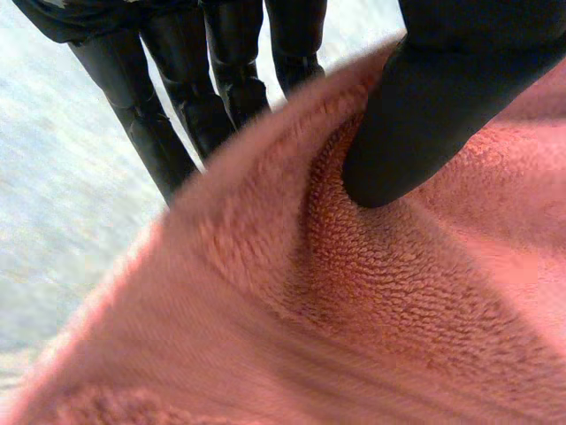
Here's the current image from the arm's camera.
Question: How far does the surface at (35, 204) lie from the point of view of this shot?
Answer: It's roughly 56.8 centimeters from the lens.

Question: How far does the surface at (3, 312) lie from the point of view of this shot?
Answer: It's roughly 55.6 centimeters from the lens.

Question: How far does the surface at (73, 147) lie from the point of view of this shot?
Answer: It's roughly 58.9 centimeters from the lens.

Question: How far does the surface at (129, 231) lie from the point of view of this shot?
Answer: It's roughly 63.7 centimeters from the lens.

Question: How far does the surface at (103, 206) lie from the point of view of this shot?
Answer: It's roughly 61.5 centimeters from the lens.

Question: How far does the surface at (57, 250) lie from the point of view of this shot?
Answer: It's roughly 58.6 centimeters from the lens.

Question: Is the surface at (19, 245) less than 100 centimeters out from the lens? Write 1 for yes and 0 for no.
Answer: 1

